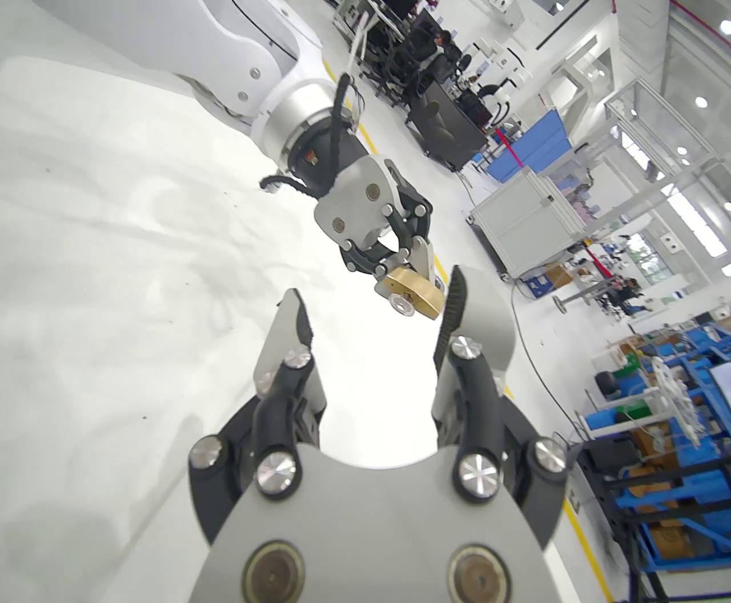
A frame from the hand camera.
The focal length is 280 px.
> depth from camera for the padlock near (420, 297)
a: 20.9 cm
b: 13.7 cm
a
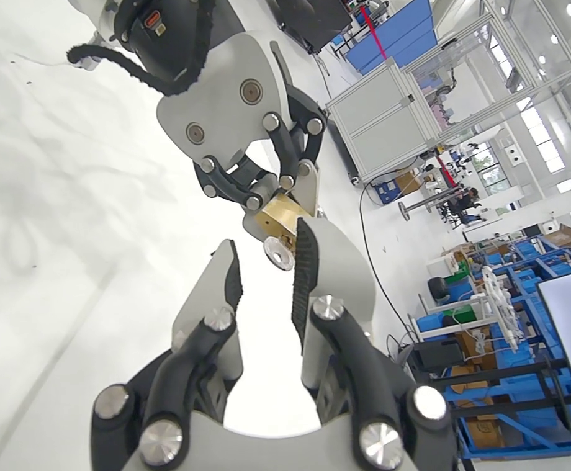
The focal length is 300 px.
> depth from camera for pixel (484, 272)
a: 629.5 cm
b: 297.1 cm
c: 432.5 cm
b
